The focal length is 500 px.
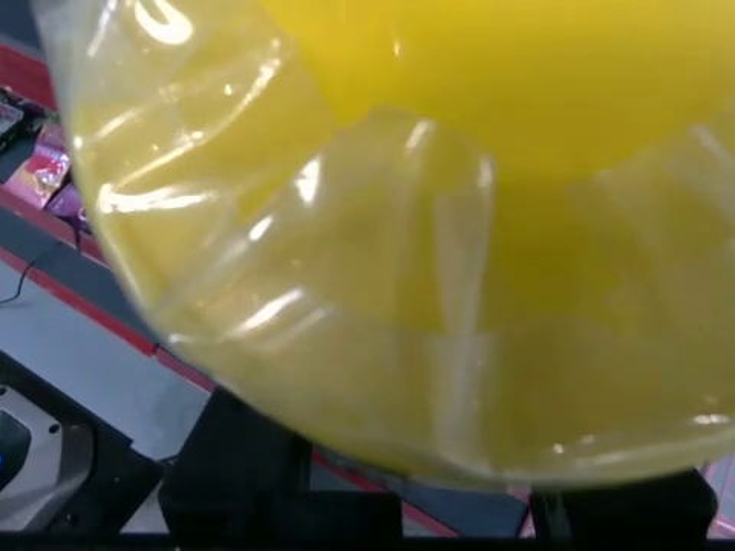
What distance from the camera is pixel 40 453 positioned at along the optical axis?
0.362 meters

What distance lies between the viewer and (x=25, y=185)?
2.939 ft

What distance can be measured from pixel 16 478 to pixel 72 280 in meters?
1.070

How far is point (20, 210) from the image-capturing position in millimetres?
910

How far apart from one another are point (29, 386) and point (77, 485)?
3.87 inches

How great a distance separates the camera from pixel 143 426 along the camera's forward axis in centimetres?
118.5

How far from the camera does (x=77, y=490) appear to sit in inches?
13.90

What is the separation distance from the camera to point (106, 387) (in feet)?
4.051

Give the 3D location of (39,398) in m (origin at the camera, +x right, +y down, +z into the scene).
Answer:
(-0.259, 0.097, 0.390)

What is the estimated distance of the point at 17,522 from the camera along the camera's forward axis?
0.340m

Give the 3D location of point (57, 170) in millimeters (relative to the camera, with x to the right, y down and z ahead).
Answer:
(-558, -189, 893)

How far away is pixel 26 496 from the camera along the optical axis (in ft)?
1.141

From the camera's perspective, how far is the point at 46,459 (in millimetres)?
360

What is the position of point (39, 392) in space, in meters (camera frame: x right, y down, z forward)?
(-0.262, 0.094, 0.395)
